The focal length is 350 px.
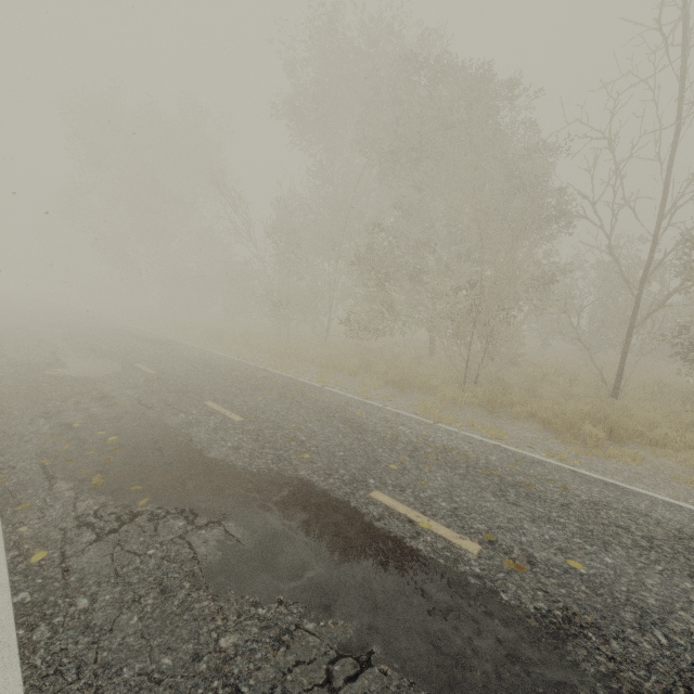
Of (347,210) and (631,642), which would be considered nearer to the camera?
(631,642)

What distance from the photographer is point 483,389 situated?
35.8ft

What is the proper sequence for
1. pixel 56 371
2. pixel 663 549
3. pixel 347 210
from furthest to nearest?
1. pixel 347 210
2. pixel 56 371
3. pixel 663 549

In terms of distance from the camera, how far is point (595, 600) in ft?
10.7

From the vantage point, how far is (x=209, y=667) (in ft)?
8.28

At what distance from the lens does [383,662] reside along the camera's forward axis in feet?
8.55

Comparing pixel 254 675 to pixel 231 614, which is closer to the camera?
pixel 254 675

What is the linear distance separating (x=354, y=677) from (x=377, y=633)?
1.24ft

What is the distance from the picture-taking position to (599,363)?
19.2 metres

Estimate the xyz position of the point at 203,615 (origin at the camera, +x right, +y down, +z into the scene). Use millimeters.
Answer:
(-1207, 2254, 2914)

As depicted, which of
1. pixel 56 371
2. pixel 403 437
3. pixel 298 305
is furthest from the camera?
pixel 298 305

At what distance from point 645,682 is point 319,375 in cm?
1070

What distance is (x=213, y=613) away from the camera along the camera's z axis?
2936 mm

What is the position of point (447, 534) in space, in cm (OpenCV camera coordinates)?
(117, 219, 405)

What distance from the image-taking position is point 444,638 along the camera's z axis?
9.21ft

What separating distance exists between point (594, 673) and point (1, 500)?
21.0 feet

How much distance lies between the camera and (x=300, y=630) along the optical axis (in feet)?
9.25

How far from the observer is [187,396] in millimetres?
8445

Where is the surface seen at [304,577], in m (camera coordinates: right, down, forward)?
(-0.41, 2.21, 3.33)

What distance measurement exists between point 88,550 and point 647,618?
17.6 ft

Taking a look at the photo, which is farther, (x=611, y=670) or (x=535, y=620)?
(x=535, y=620)

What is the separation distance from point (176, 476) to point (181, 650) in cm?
263
